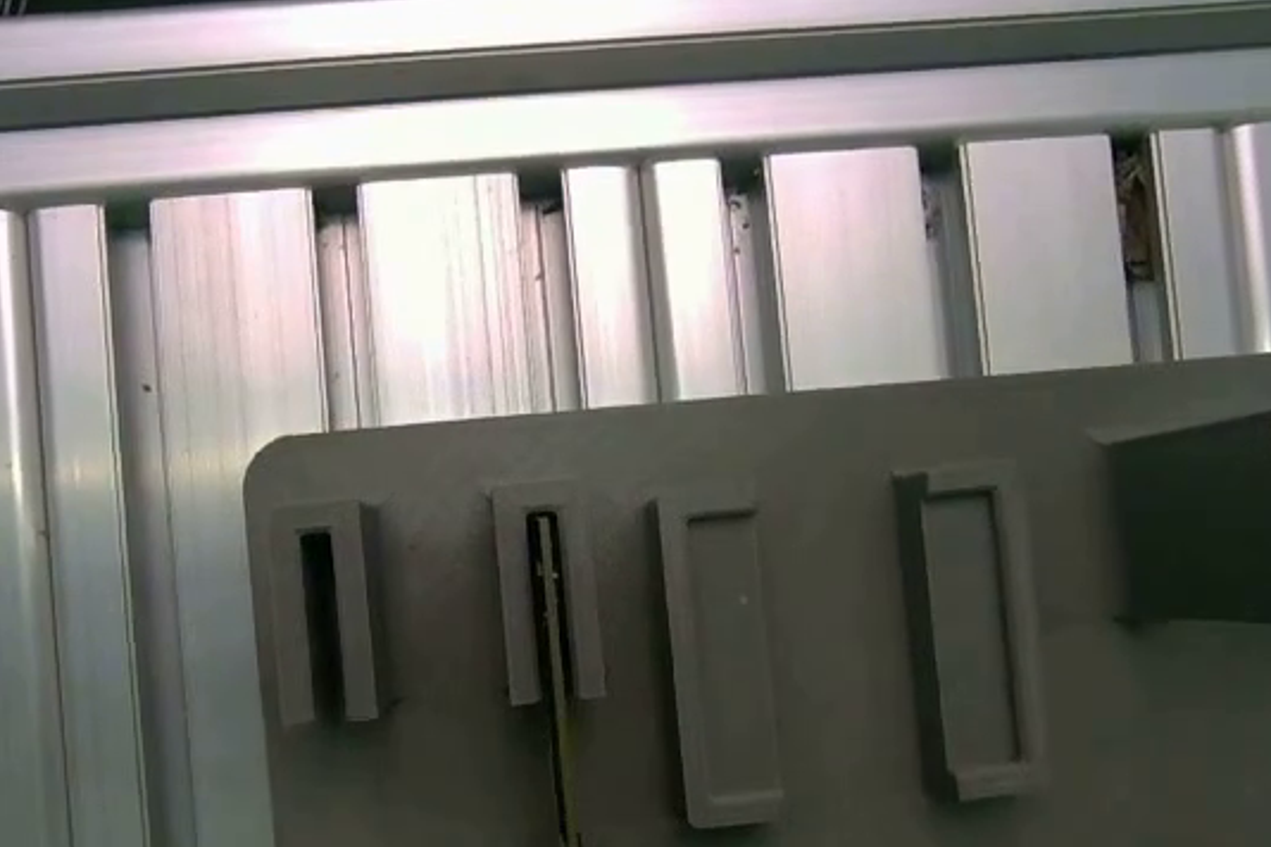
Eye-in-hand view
Measured from the camera, the grey slot holder at pixel 962,522 is 16.9 centimetres away.
Measured along its longest side, the grey slot holder at pixel 962,522 is about 5.9 centimetres.
